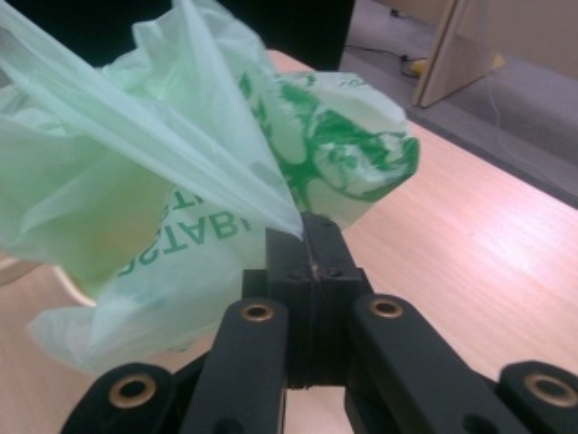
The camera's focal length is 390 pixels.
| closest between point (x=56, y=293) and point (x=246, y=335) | point (x=246, y=335) |
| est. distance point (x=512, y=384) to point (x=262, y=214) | 8 cm |
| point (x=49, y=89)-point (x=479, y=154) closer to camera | point (x=49, y=89) |
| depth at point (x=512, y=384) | 6 cm |
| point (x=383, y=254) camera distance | 35 cm |
